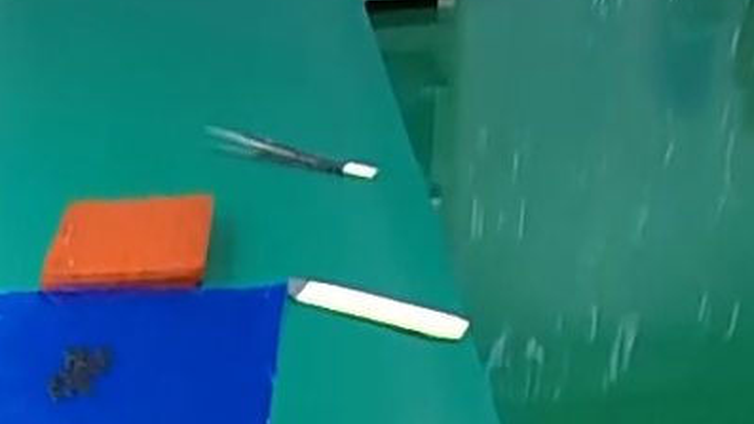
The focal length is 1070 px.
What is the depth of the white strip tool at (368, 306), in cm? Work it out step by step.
Opposite edges: (287, 286), (467, 333)
Physical size parallel to the image plane ~ 9.7 cm
Apparent size = sqrt((467 - 287)**2 + (333 - 286)**2) = 186 px
Distance = focal length * physical size / apparent size = 1070 * 9.7 / 186 = 55.8 cm
